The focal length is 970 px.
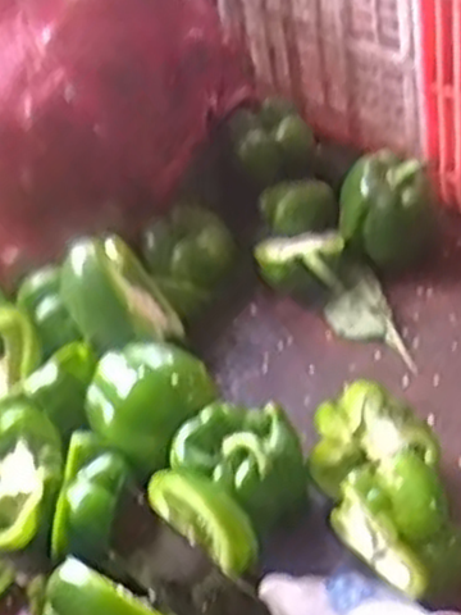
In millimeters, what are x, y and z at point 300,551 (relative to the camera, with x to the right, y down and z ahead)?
(48, 170, 658)

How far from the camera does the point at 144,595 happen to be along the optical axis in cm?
59.9

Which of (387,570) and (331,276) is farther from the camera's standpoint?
(331,276)

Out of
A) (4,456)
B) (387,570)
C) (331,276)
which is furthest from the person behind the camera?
(331,276)

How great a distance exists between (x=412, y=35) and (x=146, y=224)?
28.2 centimetres

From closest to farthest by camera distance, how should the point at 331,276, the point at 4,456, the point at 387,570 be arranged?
the point at 387,570
the point at 4,456
the point at 331,276

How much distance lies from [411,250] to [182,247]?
0.20 metres

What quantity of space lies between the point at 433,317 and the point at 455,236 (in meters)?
0.13

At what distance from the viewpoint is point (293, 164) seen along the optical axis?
903 mm

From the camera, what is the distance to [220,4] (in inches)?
41.86

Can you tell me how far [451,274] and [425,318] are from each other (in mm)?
51

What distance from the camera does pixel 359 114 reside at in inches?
37.89

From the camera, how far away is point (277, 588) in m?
0.52

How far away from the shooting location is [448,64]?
823mm

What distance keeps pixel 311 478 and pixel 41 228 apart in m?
0.34

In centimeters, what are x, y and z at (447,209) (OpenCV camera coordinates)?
(20.2, -9.0, 90.3)

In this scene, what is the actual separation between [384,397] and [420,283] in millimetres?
202

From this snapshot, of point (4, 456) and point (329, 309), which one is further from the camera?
point (329, 309)

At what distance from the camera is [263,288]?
87.2 centimetres

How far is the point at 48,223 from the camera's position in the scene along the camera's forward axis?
0.86 meters

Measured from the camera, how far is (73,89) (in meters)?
0.84

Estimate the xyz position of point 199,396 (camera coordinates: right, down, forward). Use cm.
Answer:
(-2.2, 6.4, 68.7)

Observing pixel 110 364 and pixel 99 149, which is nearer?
pixel 110 364
